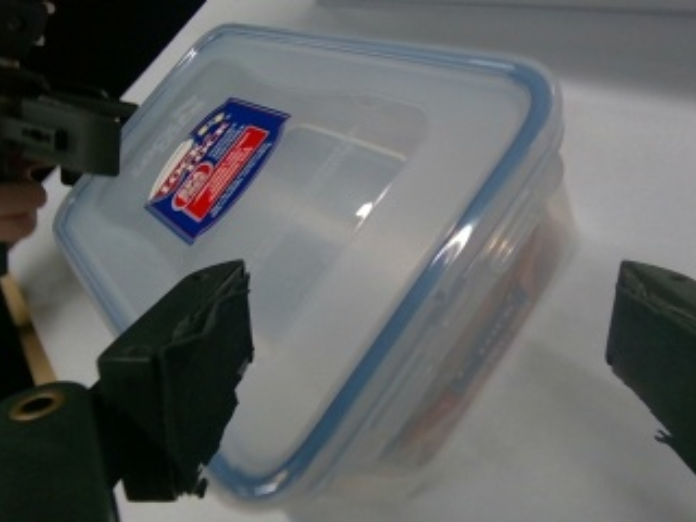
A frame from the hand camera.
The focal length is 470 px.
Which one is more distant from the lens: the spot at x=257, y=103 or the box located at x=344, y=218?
That would be the spot at x=257, y=103.
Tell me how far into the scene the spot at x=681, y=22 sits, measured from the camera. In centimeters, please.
Roughly 16.8 centimeters from the viewpoint.
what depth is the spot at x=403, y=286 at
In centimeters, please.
I'd estimate 10.3 centimeters.
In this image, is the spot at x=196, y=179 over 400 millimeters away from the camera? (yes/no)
No
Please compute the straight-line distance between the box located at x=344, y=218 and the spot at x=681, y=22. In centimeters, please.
About 15.8 centimeters apart.
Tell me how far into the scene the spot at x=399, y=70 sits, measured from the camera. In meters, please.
It's 0.134 meters away.
